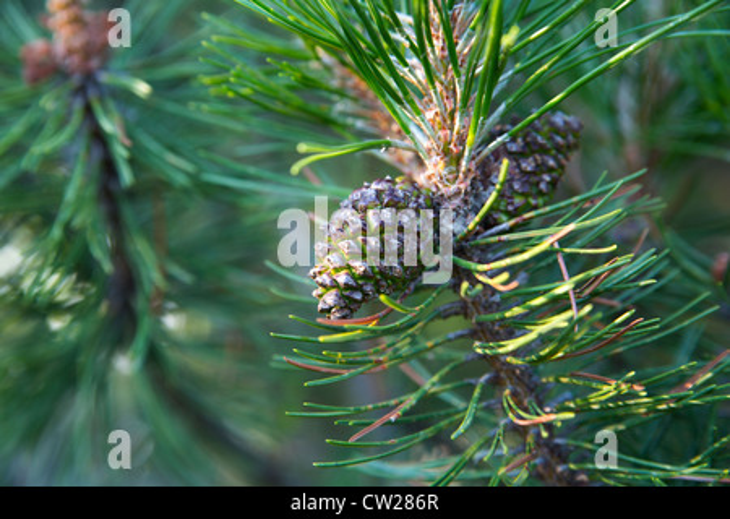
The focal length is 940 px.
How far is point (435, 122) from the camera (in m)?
0.255
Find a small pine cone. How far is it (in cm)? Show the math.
Location: (354, 245)
Edge pixels: (326, 313), (411, 184)
Size in pixels = √((411 - 326)² + (313 - 184)²) = 154 px
Physical size ≈ 4.0 cm
Depth = focal length × physical size / size in pixels = 940 × 4.0 / 154 = 24.4 cm
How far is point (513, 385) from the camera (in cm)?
27.3
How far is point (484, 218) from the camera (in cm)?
26.3
